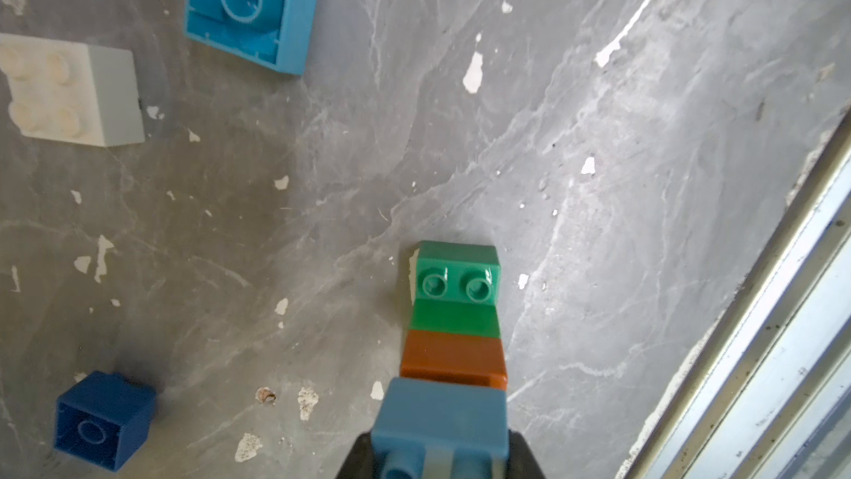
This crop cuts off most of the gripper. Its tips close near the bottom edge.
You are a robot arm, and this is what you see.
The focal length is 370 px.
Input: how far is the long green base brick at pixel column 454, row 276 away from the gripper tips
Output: 0.057 metres
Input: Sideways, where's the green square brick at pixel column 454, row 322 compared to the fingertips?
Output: right 0.008 metres
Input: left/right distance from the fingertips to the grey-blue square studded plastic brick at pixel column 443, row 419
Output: right 0.003 metres
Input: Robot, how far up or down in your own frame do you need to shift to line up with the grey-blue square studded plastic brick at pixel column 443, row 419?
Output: up 0.015 metres
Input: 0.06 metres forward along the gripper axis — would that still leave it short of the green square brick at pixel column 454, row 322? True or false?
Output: false
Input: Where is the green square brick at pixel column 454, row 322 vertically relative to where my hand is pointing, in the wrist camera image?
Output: up 0.011 metres
